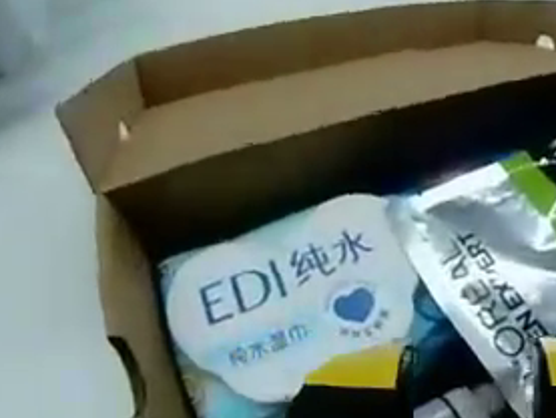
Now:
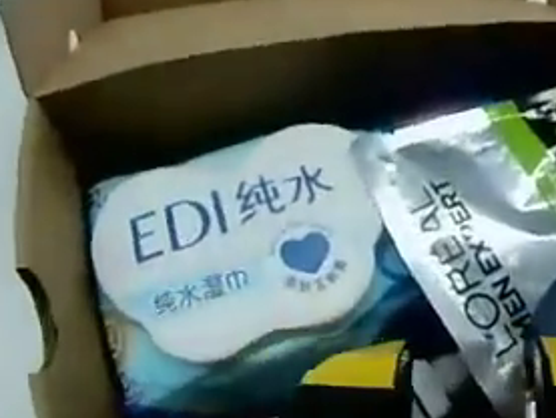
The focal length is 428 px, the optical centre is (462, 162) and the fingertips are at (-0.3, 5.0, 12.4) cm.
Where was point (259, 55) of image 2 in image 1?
[298, 139]
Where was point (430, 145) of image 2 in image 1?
[456, 202]
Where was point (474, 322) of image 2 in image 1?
[502, 351]
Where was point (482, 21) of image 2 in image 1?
[495, 81]
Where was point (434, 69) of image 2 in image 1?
[457, 128]
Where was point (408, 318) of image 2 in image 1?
[446, 354]
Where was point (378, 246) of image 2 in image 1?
[416, 294]
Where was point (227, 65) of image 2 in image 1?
[270, 149]
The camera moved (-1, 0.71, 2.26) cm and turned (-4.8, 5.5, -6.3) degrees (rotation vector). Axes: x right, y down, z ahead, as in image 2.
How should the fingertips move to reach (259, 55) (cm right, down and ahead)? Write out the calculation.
Match in image 1: (298, 139)
Lens distortion: too large to triangulate
Estimated depth: about 13.8 cm
Right of the camera: about -7.3 cm
Down from the camera: about -3.9 cm
Offset = (right, down, depth) - fingertips = (-7.3, -3.9, 13.8) - (-0.3, 5.0, 12.4) = (-7.0, -8.9, 1.4) cm
Would the fingertips close on that exact spot? no
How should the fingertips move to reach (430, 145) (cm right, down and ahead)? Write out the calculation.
Match in image 1: (456, 202)
Lens distortion: small
Without the rotation = (456, 202) rotated by (4.8, -5.5, 6.3) degrees = (412, 163)
Parallax in x = 412 - 430 = -18 px
Pixels from centre = 412 - 462 = -50 px
Depth = (focal length * move right - pixels from centre * move ahead) / parallax = (428 * (-1) - (-50) * 2.26) / (-18) = (-428 - (-113)) / (-18) = -315 / (-18) = 17.5 cm
Right of the camera = (x - centre x) * depth / focal length = (430 - 462) * 17.5 / 428 = -1.3 cm
Down from the camera = (y - centre y) * depth / focal length = (145 - 162) * 17.5 / 428 = -0.7 cm
Offset = (right, down, depth) - fingertips = (-1.3, -0.7, 17.5) - (-0.3, 5.0, 12.4) = (-1.0, -5.7, 5.1) cm
Would the fingertips close on that exact spot? no
